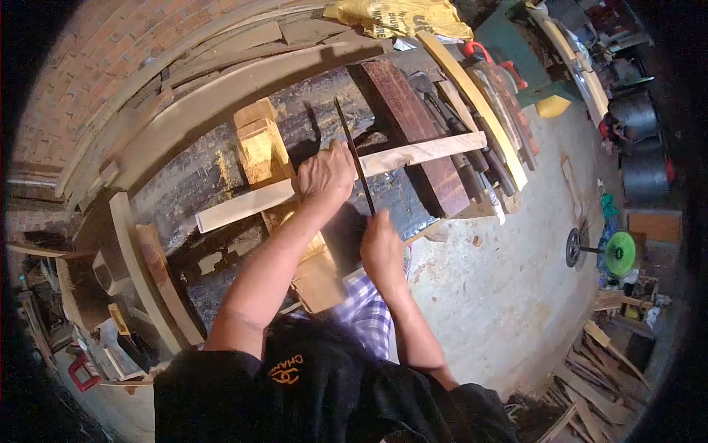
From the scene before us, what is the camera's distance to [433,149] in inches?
15.44

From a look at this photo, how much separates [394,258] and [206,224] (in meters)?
0.323

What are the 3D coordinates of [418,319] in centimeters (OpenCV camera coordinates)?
(10.3, 15.6, 33.1)

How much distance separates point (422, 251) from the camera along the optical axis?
1.161 m

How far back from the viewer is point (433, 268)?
1.186 meters

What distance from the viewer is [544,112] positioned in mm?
1342

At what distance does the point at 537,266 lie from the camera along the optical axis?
1332 millimetres

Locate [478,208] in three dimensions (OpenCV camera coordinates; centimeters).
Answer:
(41.2, -4.5, 67.6)

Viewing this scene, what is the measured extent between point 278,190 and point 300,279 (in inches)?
6.15

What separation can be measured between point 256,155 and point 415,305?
1.220ft

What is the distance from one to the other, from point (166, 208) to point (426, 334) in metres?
0.561

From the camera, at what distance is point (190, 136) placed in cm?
64.1

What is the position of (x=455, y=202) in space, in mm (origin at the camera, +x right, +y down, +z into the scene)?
(202, -41, 424)

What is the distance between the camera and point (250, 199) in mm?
339

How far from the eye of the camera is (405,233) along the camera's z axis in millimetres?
445

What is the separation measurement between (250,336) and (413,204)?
1.212 feet

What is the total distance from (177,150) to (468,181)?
0.977 meters

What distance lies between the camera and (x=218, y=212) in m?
0.334
